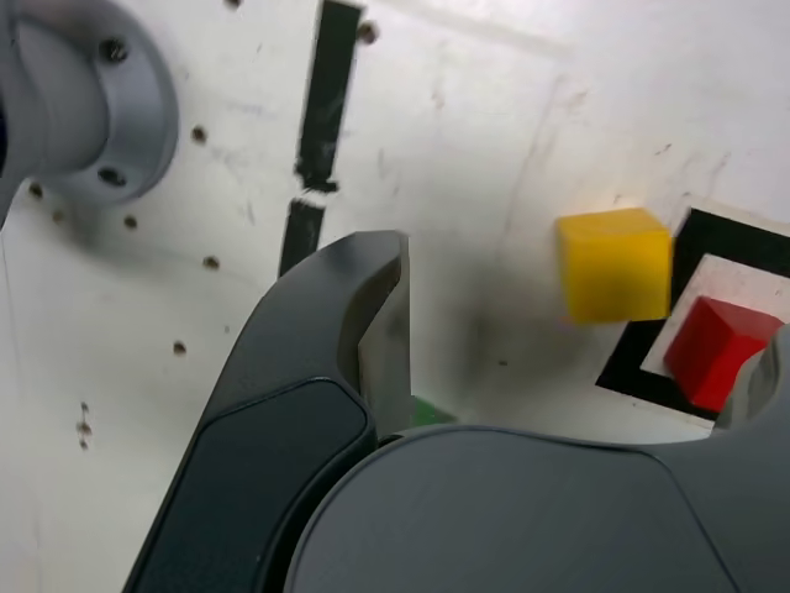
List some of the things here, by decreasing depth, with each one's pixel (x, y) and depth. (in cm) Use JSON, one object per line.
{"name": "green block", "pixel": [424, 414], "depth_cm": 29.1}
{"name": "red cube", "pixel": [706, 356], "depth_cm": 22.2}
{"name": "yellow cube", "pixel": [616, 264], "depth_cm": 19.9}

